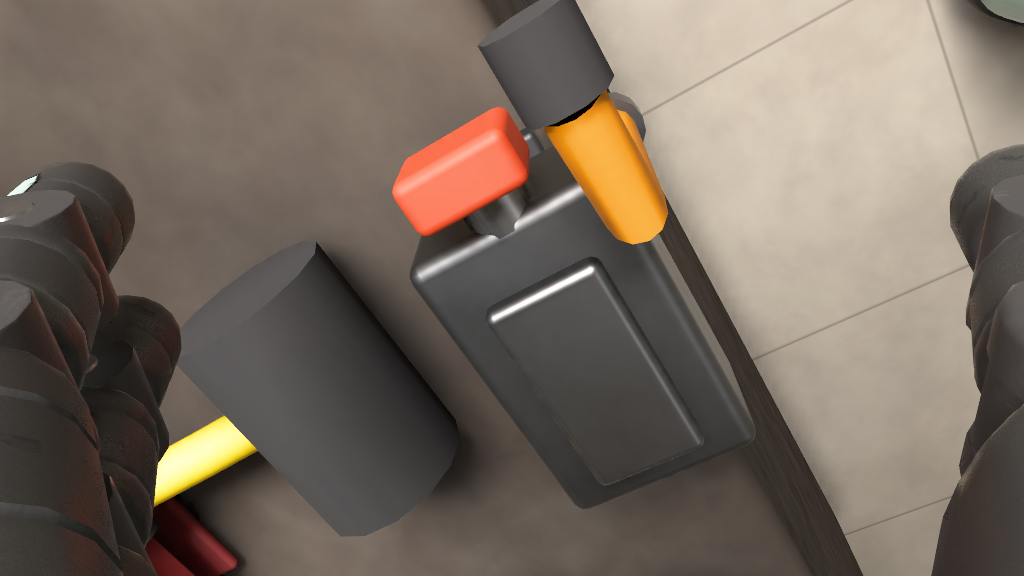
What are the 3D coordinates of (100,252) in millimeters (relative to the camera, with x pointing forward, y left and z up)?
(135, 73, 6)

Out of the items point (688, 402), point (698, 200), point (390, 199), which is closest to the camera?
point (688, 402)

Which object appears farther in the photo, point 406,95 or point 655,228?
point 406,95

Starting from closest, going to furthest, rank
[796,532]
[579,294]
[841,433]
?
[579,294]
[796,532]
[841,433]

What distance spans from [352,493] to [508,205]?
0.490 feet

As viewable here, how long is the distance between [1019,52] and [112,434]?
1.177 metres

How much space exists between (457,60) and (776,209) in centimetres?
89.4

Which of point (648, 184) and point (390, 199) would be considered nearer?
point (648, 184)

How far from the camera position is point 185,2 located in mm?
297

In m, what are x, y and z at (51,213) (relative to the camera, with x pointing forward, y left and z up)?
(0.120, 0.073, 0.012)

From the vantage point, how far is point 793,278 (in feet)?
3.783

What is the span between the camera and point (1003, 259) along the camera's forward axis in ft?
0.367

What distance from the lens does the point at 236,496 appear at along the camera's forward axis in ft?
1.386

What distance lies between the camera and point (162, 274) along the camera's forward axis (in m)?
0.356

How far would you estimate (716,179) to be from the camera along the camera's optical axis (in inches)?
42.55

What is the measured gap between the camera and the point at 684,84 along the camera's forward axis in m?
1.018

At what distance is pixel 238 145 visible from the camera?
325 millimetres

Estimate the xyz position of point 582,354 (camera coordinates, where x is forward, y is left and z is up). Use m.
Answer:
(0.264, -0.025, -0.023)

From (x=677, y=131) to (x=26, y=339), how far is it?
1027 mm

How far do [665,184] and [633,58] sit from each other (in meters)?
0.186

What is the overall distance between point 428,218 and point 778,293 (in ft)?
3.392

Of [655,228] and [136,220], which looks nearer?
[655,228]

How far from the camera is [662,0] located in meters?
0.968
